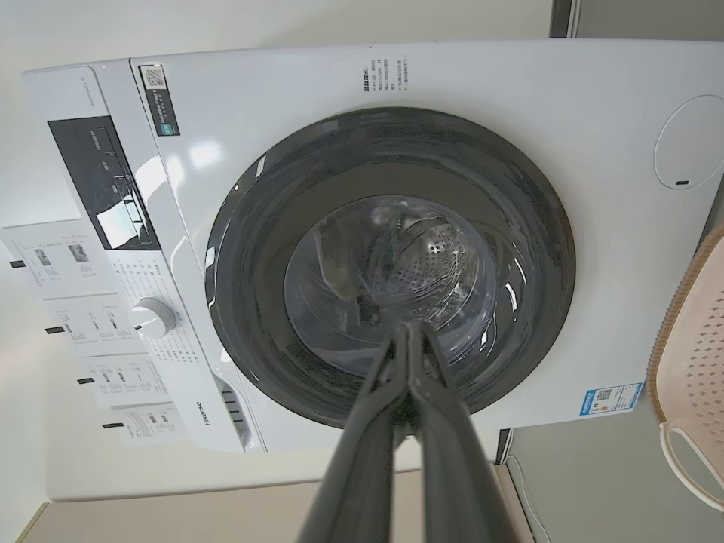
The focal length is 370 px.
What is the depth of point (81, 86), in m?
0.38
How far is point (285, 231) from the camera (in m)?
0.46
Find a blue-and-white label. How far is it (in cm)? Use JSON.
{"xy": [615, 398], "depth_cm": 66.0}
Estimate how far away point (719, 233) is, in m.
0.37
